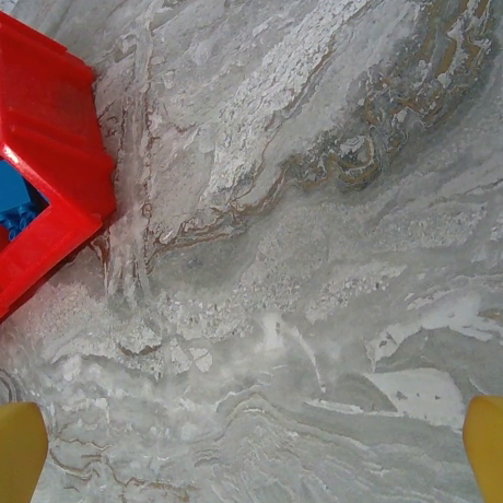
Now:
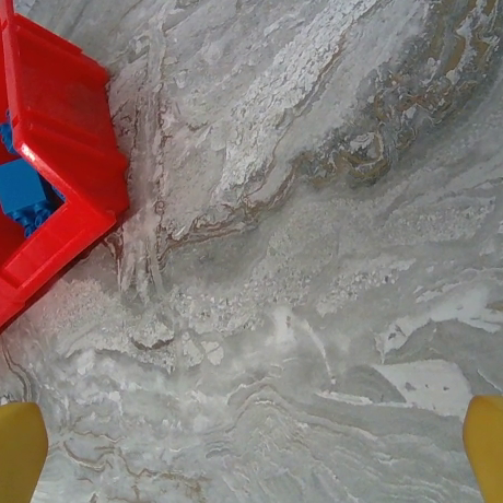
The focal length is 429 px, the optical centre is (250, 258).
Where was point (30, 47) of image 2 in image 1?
[12, 45]
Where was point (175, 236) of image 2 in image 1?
[163, 240]
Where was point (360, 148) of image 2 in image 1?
[350, 151]
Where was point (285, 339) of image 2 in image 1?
[275, 346]
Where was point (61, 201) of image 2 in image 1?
[46, 204]
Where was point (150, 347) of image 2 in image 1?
[137, 353]
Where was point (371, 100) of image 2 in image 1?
[361, 102]
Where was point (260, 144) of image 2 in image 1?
[249, 147]
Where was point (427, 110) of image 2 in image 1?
[417, 114]
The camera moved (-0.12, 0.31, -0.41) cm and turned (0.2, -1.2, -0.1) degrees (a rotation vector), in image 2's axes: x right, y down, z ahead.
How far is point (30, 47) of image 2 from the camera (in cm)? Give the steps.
Match in image 1: (12, 45)
Lens distortion: small
With the camera's turn undone = (12, 45) rotated by (-0.2, 1.2, 0.1) degrees = (24, 49)
Parallax in x = 24 − 30 = -6 px, too small to triangulate
Depth by eye ≈ 28.0 cm
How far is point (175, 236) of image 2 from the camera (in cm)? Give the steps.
Match in image 1: (163, 240)
Lens distortion: small
With the camera's turn undone = (163, 240) rotated by (-0.2, 1.2, 0.1) degrees = (172, 241)
Parallax in y = 241 − 236 = 5 px, too small to triangulate
Depth by eye ≈ 26.1 cm
